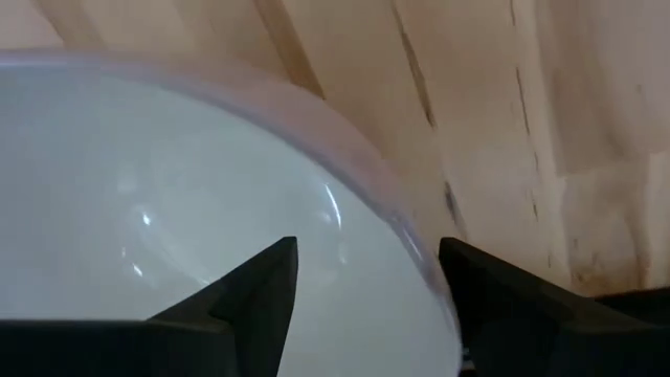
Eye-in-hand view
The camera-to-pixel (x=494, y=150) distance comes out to 6 in.
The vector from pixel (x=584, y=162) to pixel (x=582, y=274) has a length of 3 in.
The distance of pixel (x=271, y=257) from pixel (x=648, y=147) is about 6 in.
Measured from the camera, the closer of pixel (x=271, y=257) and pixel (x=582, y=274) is pixel (x=271, y=257).
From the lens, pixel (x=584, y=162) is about 6 in away.
